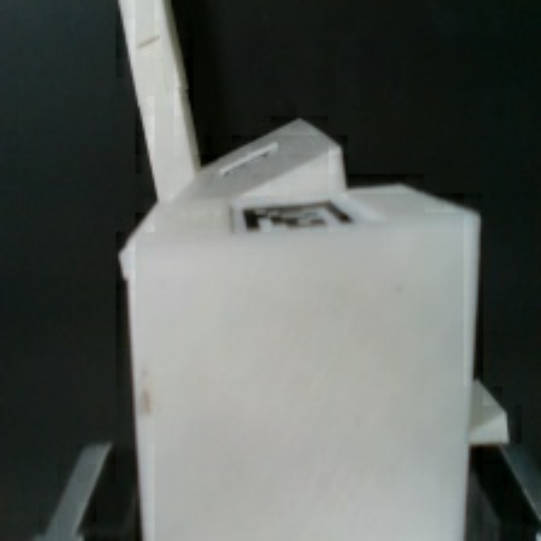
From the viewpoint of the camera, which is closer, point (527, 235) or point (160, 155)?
point (160, 155)

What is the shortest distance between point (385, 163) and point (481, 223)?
0.220 feet

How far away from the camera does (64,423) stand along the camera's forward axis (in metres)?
0.237

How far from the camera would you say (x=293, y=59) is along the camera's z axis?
8.69 inches

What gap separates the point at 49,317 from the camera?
8.98 inches

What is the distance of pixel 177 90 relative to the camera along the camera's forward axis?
0.193m

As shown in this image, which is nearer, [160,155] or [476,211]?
[160,155]

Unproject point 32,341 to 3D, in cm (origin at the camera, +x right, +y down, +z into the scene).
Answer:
(-14.5, 2.5, 22.9)

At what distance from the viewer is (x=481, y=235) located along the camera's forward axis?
0.242 m

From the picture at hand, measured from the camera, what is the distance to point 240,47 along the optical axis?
0.715 feet

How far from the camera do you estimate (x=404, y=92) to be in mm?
228

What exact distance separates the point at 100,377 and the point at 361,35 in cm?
19.5

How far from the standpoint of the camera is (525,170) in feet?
0.785

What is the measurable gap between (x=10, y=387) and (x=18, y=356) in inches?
0.50

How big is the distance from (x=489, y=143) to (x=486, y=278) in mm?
48

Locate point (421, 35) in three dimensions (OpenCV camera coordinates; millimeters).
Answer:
(86, -76, 225)

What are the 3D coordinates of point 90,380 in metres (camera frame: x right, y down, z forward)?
(-0.113, 0.039, 0.235)

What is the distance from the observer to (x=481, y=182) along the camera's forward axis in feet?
0.781

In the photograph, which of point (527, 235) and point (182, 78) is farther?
point (527, 235)

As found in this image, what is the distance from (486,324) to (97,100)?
25.1 cm
